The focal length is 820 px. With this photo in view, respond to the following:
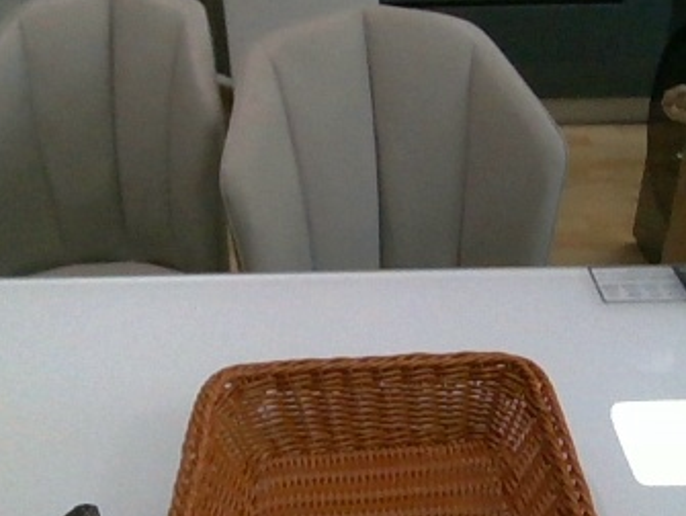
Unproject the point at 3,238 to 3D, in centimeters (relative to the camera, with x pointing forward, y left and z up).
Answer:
(148.7, 60.6, 3.2)

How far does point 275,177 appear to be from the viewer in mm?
1139

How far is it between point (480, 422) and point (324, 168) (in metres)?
0.659

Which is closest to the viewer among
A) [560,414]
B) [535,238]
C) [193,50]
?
[560,414]

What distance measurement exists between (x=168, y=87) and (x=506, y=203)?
605 mm

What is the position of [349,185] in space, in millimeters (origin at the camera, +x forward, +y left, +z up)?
(1207, -10, 104)

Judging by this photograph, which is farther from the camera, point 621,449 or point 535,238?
point 535,238

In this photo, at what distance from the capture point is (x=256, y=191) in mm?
1103

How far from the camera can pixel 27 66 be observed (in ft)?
4.775

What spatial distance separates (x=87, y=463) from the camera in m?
0.608

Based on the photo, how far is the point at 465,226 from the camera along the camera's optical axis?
122.0 cm

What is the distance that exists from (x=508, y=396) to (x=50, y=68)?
3.793ft

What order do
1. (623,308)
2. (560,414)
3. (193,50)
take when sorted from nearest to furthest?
(560,414), (623,308), (193,50)

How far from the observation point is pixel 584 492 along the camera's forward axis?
1.511 ft

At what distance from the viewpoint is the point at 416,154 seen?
1.195 metres

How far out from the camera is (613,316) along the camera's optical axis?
0.776 metres

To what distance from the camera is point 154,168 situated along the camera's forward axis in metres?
1.456

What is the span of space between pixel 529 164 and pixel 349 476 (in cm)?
66.9

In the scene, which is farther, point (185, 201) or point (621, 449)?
point (185, 201)

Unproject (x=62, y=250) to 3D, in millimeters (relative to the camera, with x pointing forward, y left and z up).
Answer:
(1565, 528, 11)

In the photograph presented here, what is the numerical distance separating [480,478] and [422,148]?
70.2 cm

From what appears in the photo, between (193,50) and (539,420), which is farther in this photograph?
(193,50)

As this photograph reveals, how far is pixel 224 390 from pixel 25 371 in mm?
249
